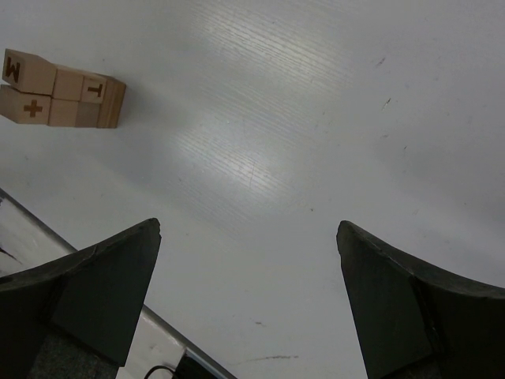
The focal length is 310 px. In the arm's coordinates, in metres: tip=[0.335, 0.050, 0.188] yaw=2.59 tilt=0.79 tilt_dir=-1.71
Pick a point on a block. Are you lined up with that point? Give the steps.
Block: at (27, 71)
Going straight down, the gripper lands at: (322, 179)
Gap right in the picture ≈ -0.244 m
Gap up in the picture ≈ 0.102 m
Picture right, in the arm's axes = (cos(yaw), sin(yaw)) = (cos(2.59), sin(2.59)) = (-0.852, 0.524)
Picture up, in the arm's axes = (-sin(yaw), cos(yaw)) = (-0.524, -0.852)
Move = gap right × picture right + gap up × picture up = -0.244 × (-0.852, 0.524) + 0.102 × (-0.524, -0.852) = (0.154, -0.215) m
New position = tip + move = (0.335, 0.050) + (0.154, -0.215) = (0.489, -0.165) m
Distance to move = √(0.154² + (-0.215)²) = 0.264 m
Lined up (within 0.02 m)? 0.264 ≥ 0.02, so no
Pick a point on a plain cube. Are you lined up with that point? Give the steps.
Plain cube: at (69, 80)
Going straight down, the gripper lands at: (322, 179)
Gap right in the picture ≈ -0.245 m
Gap up in the picture ≈ 0.101 m
Picture right, in the arm's axes = (cos(yaw), sin(yaw)) = (cos(2.59), sin(2.59)) = (-0.852, 0.524)
Picture up, in the arm's axes = (-sin(yaw), cos(yaw)) = (-0.524, -0.852)
Move = gap right × picture right + gap up × picture up = -0.245 × (-0.852, 0.524) + 0.101 × (-0.524, -0.852) = (0.156, -0.214) m
New position = tip + move = (0.335, 0.050) + (0.156, -0.214) = (0.491, -0.164) m
Distance to move = √(0.156² + (-0.214)²) = 0.265 m
Lined up (within 0.02 m)? 0.265 ≥ 0.02, so no
